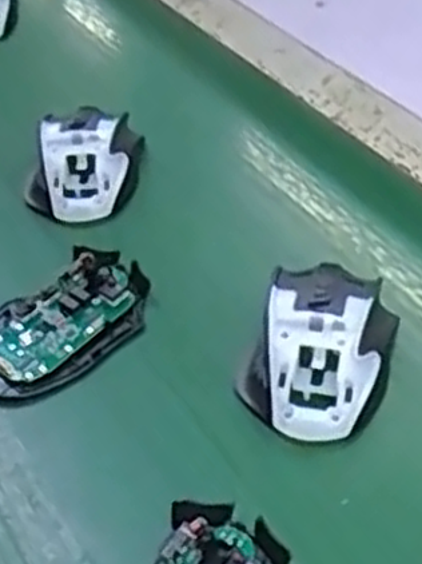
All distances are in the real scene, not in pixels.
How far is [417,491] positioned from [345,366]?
6.8 centimetres

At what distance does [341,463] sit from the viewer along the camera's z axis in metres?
0.463

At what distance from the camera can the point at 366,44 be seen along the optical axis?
0.788 metres

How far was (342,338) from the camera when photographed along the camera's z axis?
483 millimetres

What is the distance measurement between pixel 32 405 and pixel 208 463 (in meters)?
0.106

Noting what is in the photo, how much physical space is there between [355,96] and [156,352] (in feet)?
0.978

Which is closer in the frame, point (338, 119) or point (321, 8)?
point (338, 119)

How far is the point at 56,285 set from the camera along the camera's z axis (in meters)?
0.545

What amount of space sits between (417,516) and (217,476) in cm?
9.3

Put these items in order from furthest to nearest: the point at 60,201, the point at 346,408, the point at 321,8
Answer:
1. the point at 321,8
2. the point at 60,201
3. the point at 346,408

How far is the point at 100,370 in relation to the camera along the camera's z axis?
510 millimetres

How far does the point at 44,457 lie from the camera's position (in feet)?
1.548

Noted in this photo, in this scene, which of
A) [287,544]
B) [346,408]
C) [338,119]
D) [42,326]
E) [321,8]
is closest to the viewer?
[287,544]

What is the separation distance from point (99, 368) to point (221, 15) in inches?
16.98

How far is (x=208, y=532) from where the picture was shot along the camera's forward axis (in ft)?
1.387

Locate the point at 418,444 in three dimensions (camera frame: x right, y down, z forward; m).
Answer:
(0.101, 0.079, 0.470)

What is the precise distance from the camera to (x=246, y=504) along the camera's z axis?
1.436 feet

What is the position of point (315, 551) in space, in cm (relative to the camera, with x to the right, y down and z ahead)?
(4.6, 11.9, 42.2)

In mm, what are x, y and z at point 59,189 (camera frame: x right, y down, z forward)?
(-99, -60, 609)

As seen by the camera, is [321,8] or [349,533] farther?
[321,8]

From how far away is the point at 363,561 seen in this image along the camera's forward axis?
1.384 ft

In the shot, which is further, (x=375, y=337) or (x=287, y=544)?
(x=375, y=337)

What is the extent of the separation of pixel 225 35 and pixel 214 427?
427 millimetres
